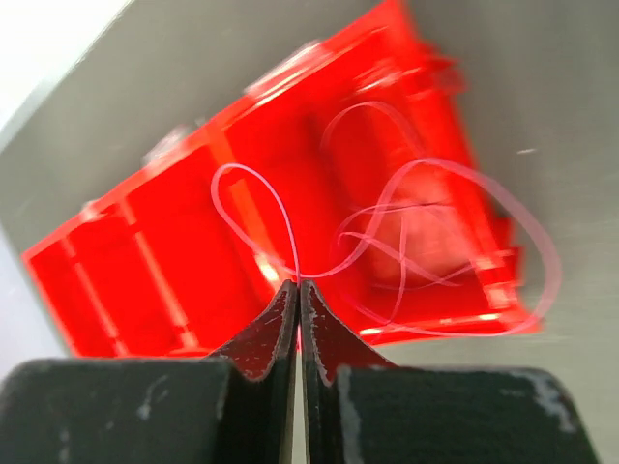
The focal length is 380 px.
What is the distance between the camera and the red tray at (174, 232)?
12 inches

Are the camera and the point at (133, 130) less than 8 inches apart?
No

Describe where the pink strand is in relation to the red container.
The pink strand lies partly in the red container and loops over its edge.

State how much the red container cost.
Can't tell from the photo

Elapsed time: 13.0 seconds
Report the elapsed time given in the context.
The elapsed time is 13.0 seconds.

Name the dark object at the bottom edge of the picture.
A black gripper

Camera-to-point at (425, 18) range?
8 inches

